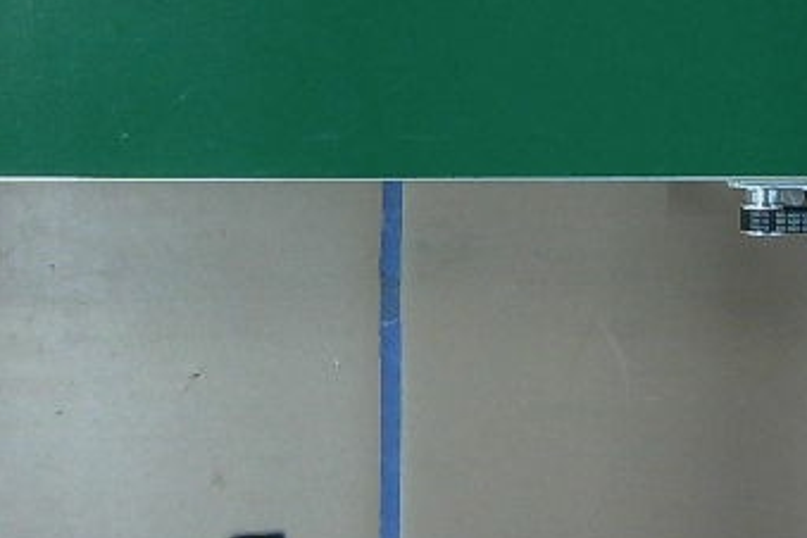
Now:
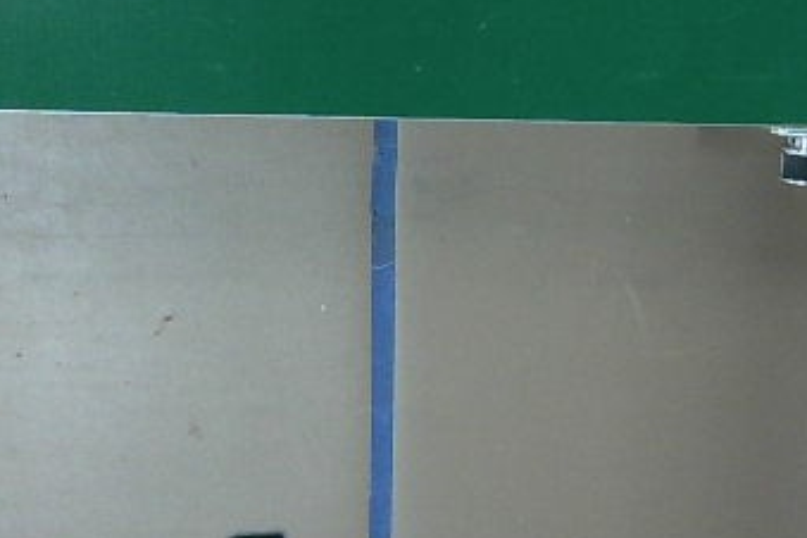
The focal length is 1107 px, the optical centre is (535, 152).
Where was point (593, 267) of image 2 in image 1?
[579, 319]
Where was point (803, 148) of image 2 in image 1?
[759, 203]
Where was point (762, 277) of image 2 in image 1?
[731, 325]
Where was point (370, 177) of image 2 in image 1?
[378, 241]
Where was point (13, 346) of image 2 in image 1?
[54, 404]
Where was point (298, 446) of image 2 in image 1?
[313, 493]
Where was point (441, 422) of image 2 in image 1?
[444, 467]
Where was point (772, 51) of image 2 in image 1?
[726, 114]
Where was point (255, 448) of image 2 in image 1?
[274, 496]
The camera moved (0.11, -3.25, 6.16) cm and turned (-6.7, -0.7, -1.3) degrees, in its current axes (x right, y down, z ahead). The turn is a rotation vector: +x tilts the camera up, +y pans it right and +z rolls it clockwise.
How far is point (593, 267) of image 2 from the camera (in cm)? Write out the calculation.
Same point in image 1: (579, 319)
Lens distortion: small
Corrected for the turn = (579, 319) rotated by (6.7, 0.7, 1.3) degrees = (590, 189)
Parallax in y = 189 - 267 = -78 px
Pixels from centre = 189 - 152 = 37 px
Depth = (focal length × move down - pixels from centre × move ahead) / parallax = (1107 × (-3.25) - 37 × 6.16) / (-78) = (-3597.75 - 227.92) / (-78) = -3825.67 / (-78) = 49.0 cm
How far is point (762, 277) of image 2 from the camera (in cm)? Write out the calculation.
Same point in image 1: (731, 325)
Lens distortion: small
Corrected for the turn = (731, 325) rotated by (6.7, 0.7, 1.3) degrees = (740, 199)
Parallax in y = 199 - 277 = -78 px
Pixels from centre = 199 - 152 = 47 px
Depth = (focal length × move down - pixels from centre × move ahead) / parallax = (1107 × (-3.25) - 47 × 6.16) / (-78) = (-3597.75 - 289.52) / (-78) = -3887.27 / (-78) = 49.8 cm
